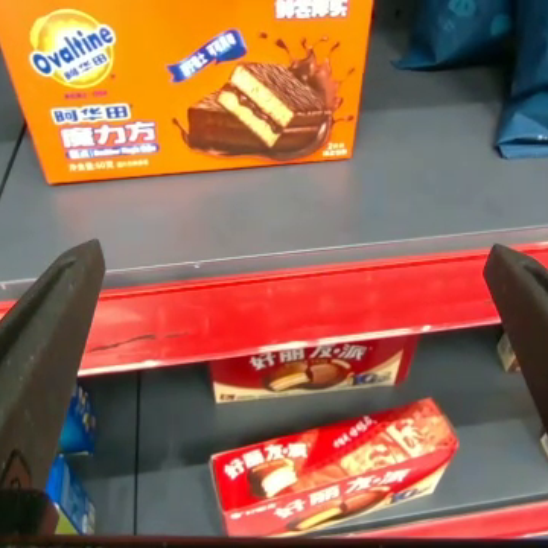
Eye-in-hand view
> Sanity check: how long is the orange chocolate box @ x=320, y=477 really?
around 243 millimetres
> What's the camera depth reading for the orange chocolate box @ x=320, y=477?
around 477 millimetres
